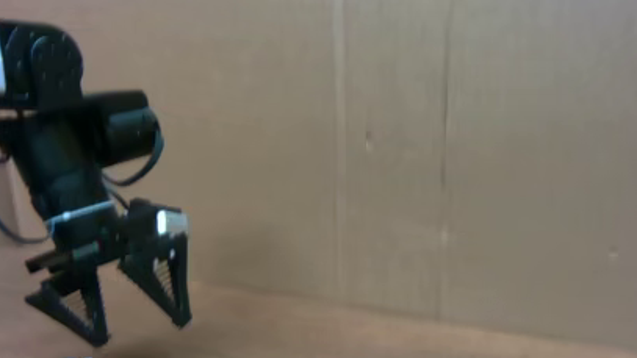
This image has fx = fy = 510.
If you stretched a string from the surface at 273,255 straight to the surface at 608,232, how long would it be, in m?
Around 0.44 meters.
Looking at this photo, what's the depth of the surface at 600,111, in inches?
Around 20 inches.
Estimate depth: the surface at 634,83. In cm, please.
Around 49 centimeters.
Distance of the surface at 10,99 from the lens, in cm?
Around 40 centimeters.
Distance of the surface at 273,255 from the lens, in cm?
Around 74 centimeters.
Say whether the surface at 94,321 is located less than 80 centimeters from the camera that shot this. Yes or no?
Yes.
